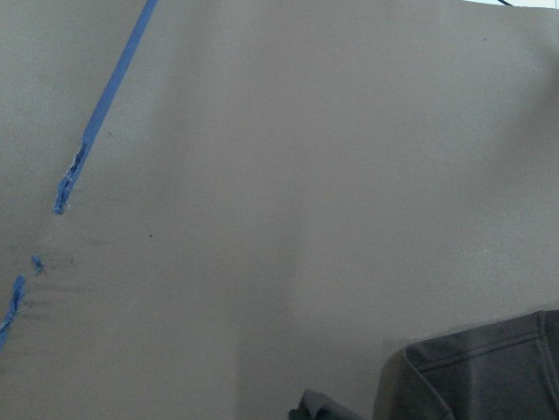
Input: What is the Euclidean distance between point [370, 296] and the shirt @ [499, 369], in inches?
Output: About 3.3in apart.
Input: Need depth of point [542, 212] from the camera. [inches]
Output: The depth is 11.2in.
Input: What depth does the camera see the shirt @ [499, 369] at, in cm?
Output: The depth is 24.3cm.
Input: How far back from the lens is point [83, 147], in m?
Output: 0.303m.
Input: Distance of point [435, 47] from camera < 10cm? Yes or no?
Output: No
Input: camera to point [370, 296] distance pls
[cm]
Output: That's 26.2cm.
